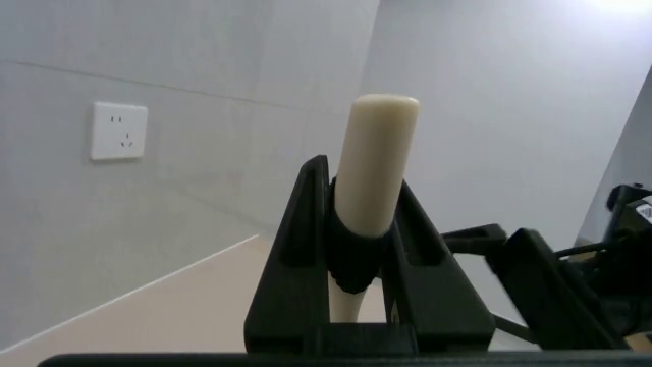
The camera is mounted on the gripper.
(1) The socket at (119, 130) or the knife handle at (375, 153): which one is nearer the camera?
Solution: The knife handle is nearer the lens.
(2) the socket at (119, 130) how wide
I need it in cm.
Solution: roughly 8.7 cm
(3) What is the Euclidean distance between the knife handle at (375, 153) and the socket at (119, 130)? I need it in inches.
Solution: ~22.7 in
